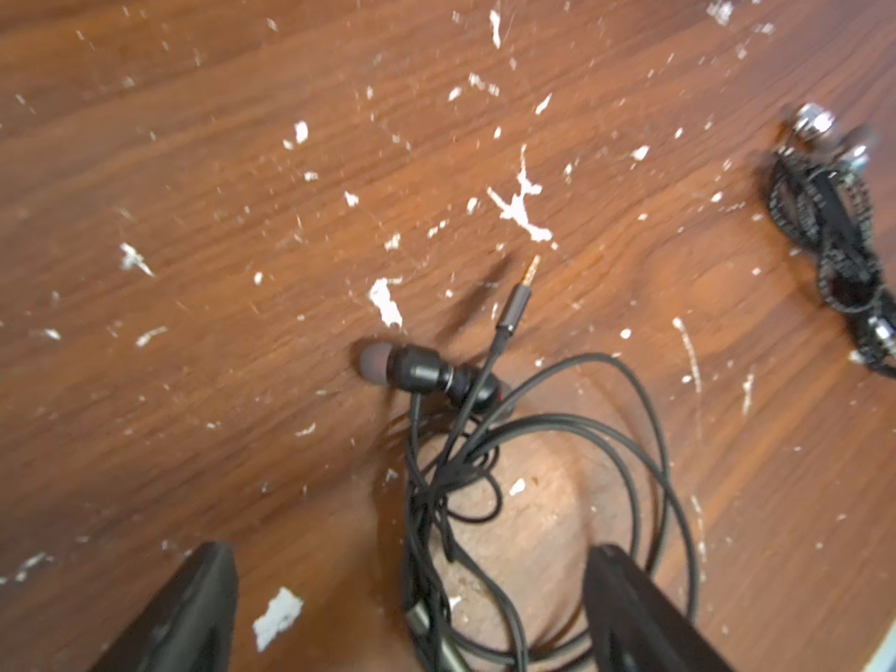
The sideways and vertical offset from the gripper's axis to the loose black earphone coil seen at (423, 369) is 0.0 cm to the right and 1.0 cm up.
